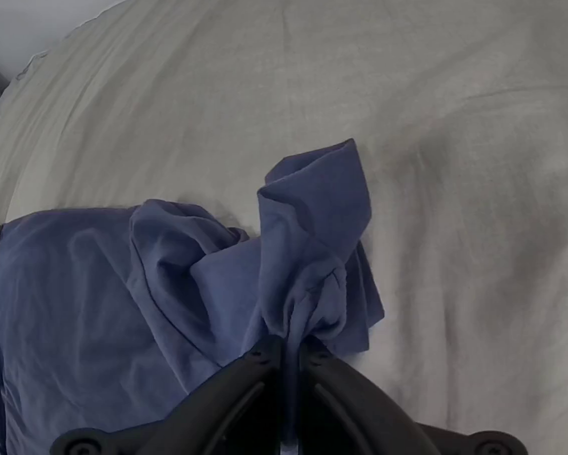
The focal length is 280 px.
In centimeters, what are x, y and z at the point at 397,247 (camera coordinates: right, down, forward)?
(5.8, 1.1, 13.7)

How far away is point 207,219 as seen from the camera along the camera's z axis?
0.521ft

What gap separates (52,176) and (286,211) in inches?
12.81

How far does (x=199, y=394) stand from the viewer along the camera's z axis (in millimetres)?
70

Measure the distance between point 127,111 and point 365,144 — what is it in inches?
9.62

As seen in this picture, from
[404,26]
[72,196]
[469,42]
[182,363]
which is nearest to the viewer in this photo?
[182,363]

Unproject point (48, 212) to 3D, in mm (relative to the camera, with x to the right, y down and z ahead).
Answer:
(-241, -12, 226)

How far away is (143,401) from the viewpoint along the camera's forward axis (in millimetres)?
140

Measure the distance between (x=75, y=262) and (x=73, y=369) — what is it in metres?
0.088

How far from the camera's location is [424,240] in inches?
5.24

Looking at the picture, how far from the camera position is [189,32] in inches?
11.14

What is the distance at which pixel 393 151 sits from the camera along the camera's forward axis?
15.3 cm

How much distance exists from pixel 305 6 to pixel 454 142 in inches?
8.53

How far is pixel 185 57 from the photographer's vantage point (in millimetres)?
259

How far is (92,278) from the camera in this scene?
18.1 centimetres

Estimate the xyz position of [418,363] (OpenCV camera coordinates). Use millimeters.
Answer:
(63, 66, 116)

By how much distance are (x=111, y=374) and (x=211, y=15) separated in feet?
1.284

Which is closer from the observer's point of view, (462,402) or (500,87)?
(462,402)

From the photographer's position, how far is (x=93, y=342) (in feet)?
0.543

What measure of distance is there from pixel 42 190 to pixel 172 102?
0.685 ft

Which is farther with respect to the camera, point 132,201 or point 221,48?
point 221,48

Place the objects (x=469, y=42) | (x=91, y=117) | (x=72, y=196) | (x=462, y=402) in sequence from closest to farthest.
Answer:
(x=462, y=402), (x=469, y=42), (x=72, y=196), (x=91, y=117)

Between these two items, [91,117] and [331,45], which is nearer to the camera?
[331,45]
